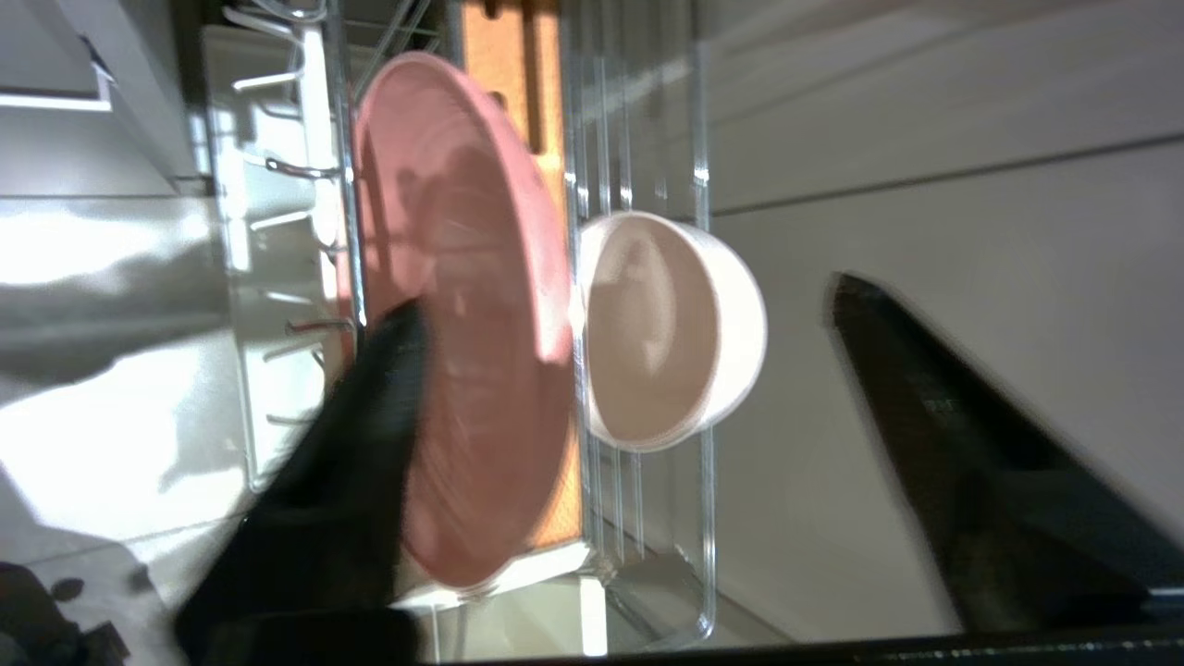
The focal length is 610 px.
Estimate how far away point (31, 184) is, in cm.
61.7
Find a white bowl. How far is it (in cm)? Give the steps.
Pixel: (676, 326)
Edges: (663, 218), (682, 440)
Apparent size = √((682 − 663)² + (440 − 218)²) = 223 px
True size ≈ 10.9 cm
Distance from the camera = focal length × true size / apparent size = 610 × 10.9 / 223 = 29.8 cm
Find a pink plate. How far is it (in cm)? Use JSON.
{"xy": [433, 146], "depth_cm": 25.2}
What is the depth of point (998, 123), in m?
0.290
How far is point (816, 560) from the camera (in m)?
0.420
